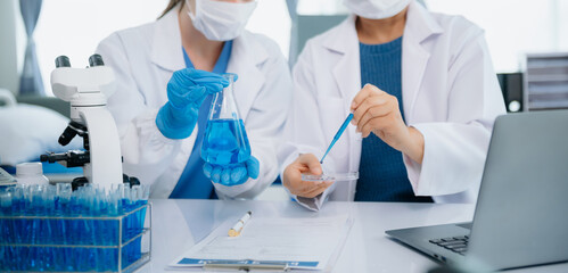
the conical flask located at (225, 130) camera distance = 1.28 m
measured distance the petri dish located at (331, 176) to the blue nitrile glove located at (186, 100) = 0.28 m
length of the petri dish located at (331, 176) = 0.10 m
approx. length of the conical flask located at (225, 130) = 0.15 m
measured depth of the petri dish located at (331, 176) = 1.34 m
